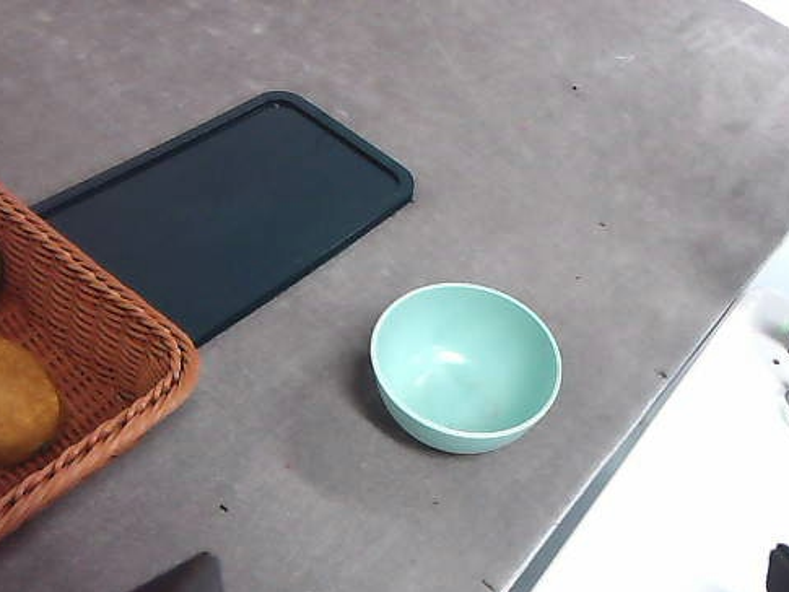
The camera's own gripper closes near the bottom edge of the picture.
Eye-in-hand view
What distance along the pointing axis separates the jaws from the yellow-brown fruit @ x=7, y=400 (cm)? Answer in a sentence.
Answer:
For the fingertips to be even with the yellow-brown fruit @ x=7, y=400, the arm must advance 24.6 cm.
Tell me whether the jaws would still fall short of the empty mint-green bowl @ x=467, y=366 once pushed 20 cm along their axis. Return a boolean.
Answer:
True
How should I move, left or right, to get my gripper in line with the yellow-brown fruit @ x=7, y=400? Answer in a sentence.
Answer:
Horizontally, the yellow-brown fruit @ x=7, y=400 is offset from the gripper to the left.
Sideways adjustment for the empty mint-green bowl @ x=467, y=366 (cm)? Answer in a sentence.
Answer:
Lining my fingers up with the empty mint-green bowl @ x=467, y=366 takes a sideways move of 2.2 cm left.
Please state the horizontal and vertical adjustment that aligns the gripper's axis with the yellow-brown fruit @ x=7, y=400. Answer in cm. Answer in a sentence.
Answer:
The sideways and vertical offset from the gripper's axis to the yellow-brown fruit @ x=7, y=400 is 24.9 cm left and 6.5 cm down.
